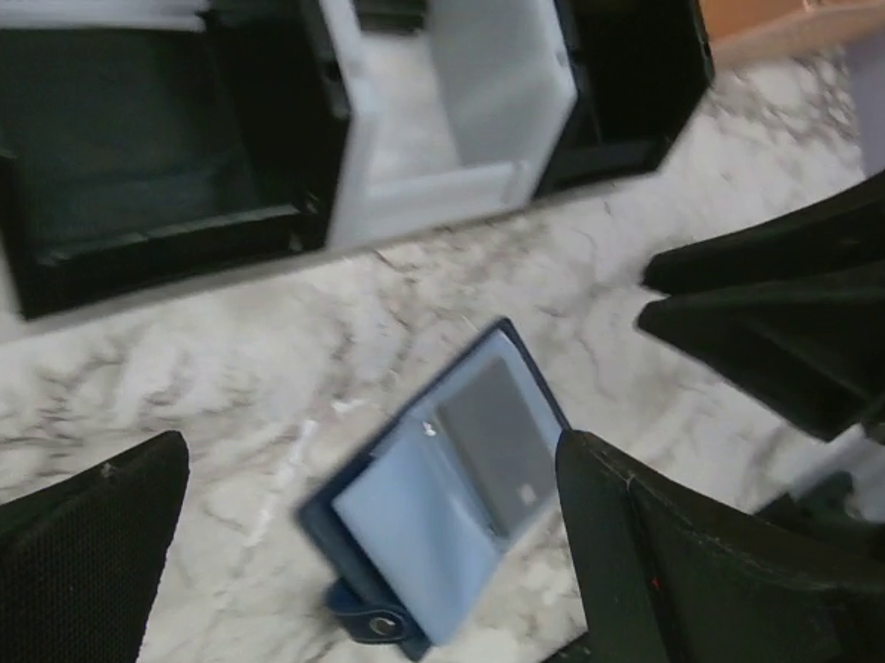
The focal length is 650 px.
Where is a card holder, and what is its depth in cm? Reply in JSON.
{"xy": [416, 518], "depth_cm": 31.6}
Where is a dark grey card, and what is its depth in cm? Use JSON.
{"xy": [486, 421], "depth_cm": 34.3}
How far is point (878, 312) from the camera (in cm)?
20.8
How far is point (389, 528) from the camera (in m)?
0.307
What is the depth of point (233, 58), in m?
0.270
